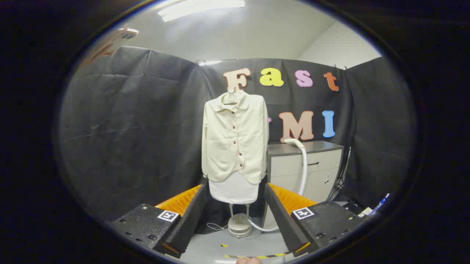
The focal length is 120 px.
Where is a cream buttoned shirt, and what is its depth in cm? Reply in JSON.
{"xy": [235, 128], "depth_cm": 73.2}
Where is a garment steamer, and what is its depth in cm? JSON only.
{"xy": [240, 223], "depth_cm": 84.8}
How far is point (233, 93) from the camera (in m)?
0.774
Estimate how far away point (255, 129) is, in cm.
70.4
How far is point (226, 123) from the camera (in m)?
0.747
